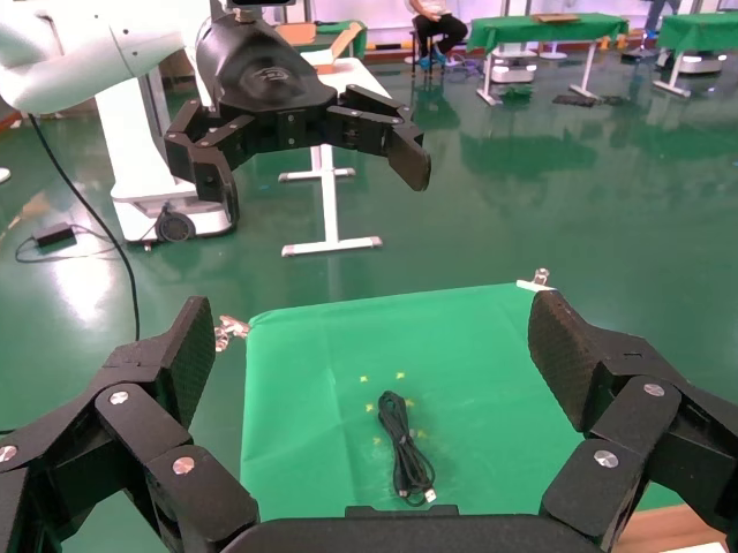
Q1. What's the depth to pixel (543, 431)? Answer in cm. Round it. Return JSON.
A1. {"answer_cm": 73}

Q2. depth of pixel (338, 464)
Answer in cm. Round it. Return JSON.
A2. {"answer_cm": 67}

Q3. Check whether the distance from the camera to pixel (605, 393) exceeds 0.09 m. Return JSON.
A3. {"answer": true}

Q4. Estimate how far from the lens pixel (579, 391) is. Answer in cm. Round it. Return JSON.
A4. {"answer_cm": 12}

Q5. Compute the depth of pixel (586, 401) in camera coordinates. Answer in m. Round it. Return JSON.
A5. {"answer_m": 0.12}

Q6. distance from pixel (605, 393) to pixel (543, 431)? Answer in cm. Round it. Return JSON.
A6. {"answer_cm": 68}

